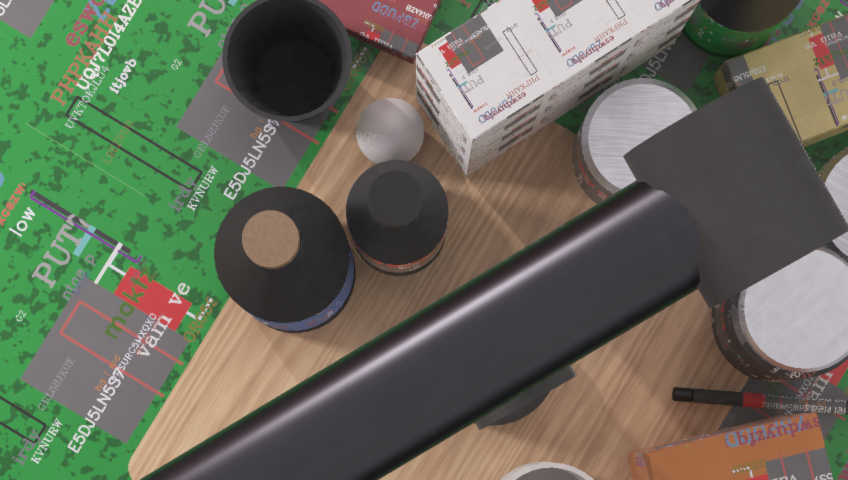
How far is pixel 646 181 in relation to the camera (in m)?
1.107

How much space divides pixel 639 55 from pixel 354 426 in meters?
0.685

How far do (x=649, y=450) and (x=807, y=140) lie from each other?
21.9 cm

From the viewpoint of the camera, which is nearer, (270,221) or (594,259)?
(594,259)

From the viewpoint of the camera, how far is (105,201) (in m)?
1.818

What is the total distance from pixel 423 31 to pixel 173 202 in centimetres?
19.2

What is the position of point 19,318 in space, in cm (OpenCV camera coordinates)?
(-25.5, 4.9, 181.3)

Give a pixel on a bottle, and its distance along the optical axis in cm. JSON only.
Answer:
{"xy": [397, 217], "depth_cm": 158.5}

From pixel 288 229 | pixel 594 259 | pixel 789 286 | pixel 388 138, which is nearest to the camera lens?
pixel 594 259

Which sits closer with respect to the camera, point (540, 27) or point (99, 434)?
point (540, 27)

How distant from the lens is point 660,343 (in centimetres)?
181.2

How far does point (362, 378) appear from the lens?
1110 mm

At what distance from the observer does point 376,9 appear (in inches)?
70.72

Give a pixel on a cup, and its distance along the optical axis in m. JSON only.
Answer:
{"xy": [287, 58], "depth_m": 1.821}

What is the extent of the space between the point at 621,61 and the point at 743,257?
0.633 metres

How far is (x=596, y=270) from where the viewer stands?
109.7 cm

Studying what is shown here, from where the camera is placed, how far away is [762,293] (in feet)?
5.479

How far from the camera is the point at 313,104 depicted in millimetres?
1819

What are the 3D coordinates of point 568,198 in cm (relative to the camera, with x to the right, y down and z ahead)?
(9.1, -2.6, 181.8)
